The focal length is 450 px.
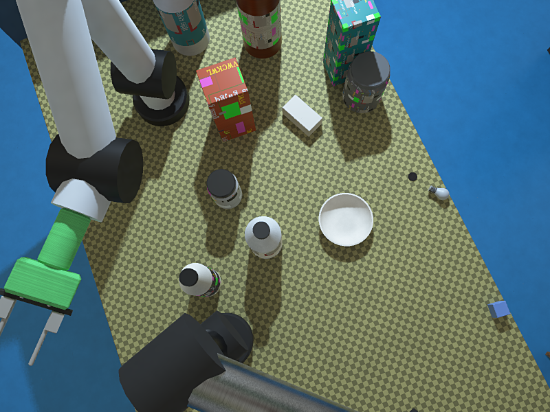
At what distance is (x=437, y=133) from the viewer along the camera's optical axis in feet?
6.450

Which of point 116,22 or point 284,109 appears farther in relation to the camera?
point 284,109

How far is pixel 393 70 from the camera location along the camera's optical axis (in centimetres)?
203.9

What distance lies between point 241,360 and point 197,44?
681 mm

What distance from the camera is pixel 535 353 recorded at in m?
1.755

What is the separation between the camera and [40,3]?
1.661 ft

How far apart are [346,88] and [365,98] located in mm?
50

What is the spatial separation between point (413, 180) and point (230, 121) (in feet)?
1.318

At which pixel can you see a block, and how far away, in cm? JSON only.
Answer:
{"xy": [498, 309], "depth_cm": 86.7}

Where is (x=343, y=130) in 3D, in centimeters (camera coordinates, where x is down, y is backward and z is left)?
(-16.6, -98.5, -15.0)

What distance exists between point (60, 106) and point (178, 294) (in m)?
0.475

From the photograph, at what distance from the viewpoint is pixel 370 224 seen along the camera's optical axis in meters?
0.914

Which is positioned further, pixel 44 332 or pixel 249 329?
pixel 249 329

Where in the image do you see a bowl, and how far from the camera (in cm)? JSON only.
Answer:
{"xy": [346, 219], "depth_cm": 93.8}

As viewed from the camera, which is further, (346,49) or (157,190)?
(157,190)

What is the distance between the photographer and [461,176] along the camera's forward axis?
1920 mm

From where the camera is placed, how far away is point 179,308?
914mm

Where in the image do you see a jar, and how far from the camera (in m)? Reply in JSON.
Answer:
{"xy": [224, 189], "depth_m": 0.858}

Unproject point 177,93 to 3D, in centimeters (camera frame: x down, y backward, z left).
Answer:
(-24.5, -98.0, 21.3)

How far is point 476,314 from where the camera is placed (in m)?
0.891
